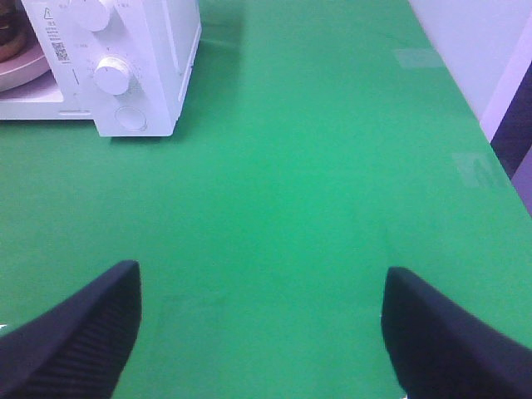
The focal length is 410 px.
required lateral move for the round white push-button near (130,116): left
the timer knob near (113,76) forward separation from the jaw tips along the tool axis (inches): 14
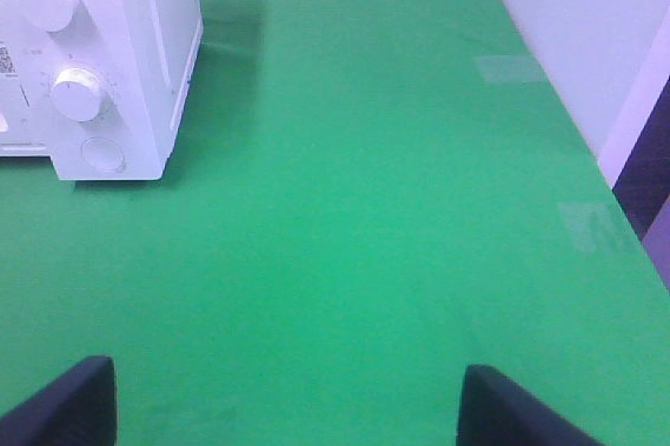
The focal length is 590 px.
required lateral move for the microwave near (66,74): left
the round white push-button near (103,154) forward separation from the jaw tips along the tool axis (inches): 16
